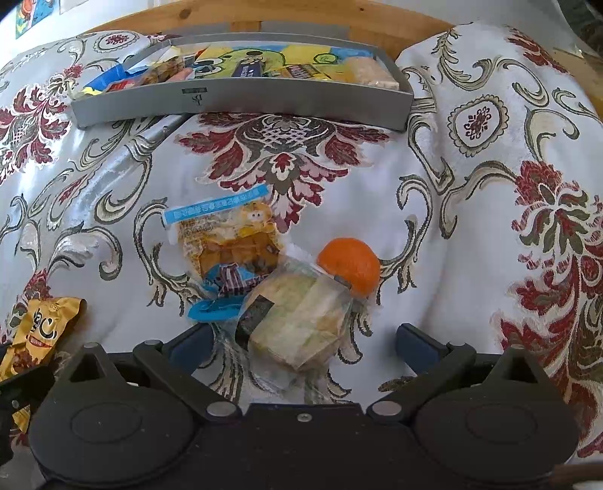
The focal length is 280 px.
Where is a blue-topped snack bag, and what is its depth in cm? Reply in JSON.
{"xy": [227, 239], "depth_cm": 17.3}
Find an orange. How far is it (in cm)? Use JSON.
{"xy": [350, 259], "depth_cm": 14.8}
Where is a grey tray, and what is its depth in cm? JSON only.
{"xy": [384, 107], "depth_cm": 20.1}
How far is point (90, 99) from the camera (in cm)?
18.9
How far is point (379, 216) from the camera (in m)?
0.177
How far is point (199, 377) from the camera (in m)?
0.128
